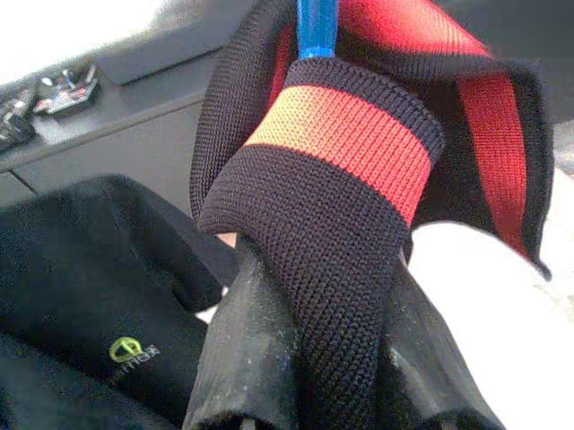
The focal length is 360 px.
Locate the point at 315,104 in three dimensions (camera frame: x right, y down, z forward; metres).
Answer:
(0.005, -0.022, 0.070)

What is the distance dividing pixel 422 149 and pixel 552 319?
86.0 centimetres

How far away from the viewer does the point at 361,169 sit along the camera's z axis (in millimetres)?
64

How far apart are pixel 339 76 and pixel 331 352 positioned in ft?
0.17

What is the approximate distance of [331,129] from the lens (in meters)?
0.07

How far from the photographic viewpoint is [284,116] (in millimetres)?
73

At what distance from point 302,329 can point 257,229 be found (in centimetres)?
1.9

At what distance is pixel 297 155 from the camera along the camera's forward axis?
0.216ft

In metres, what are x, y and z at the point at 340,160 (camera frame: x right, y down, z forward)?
(0.009, -0.010, 0.064)

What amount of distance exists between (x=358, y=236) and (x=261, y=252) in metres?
0.02

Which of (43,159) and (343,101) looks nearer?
(343,101)

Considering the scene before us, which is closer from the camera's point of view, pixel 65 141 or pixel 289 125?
pixel 289 125

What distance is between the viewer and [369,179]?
2.53 inches

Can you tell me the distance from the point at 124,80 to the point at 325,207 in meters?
0.77

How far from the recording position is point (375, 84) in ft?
0.23

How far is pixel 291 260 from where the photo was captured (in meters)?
0.06

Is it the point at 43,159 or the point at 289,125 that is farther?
the point at 43,159

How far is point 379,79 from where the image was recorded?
69 mm

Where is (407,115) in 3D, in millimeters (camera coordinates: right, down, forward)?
(23, -20, 70)

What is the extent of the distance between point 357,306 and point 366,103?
0.04 metres

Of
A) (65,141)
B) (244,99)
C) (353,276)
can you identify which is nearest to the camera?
(353,276)

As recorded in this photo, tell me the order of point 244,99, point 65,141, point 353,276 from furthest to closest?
point 65,141 > point 244,99 > point 353,276

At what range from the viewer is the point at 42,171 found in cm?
68.1
